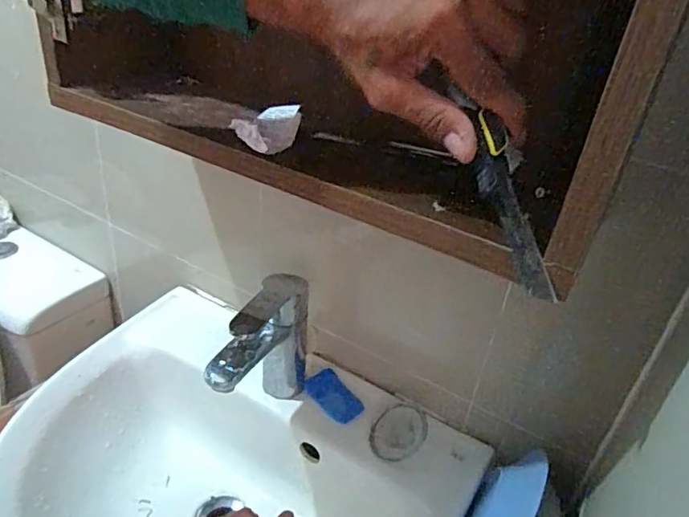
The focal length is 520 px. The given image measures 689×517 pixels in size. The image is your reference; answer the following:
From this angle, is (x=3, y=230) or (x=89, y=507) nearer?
(x=89, y=507)

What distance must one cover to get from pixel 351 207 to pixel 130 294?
1.960 ft

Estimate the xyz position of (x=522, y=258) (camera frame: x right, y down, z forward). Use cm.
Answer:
(10.7, 0.0, 31.4)

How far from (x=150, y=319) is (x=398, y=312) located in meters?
0.33

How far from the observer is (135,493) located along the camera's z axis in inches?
23.51

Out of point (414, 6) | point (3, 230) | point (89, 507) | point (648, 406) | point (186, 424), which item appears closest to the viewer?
point (414, 6)

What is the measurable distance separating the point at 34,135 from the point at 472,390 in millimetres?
1068

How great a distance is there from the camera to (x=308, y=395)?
1.998 ft

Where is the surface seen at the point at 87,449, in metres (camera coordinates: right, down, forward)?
(-0.290, 0.215, 0.589)

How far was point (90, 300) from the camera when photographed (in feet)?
2.69

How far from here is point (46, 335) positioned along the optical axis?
770mm

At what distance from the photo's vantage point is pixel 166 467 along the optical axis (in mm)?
622

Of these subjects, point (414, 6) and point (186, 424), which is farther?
point (186, 424)

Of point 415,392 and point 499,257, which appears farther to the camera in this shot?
point 415,392

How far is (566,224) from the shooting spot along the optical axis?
0.998 ft

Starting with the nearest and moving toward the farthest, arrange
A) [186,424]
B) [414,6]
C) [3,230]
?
[414,6]
[186,424]
[3,230]

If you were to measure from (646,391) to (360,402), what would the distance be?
289mm

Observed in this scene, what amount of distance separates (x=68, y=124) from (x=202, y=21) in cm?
94.3

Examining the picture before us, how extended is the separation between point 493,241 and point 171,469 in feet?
1.63

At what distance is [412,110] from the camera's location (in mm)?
320

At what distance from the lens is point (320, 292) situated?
0.65 m

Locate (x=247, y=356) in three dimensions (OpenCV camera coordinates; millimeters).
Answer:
(-94, 95, 509)

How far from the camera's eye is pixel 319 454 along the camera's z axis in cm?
58.5
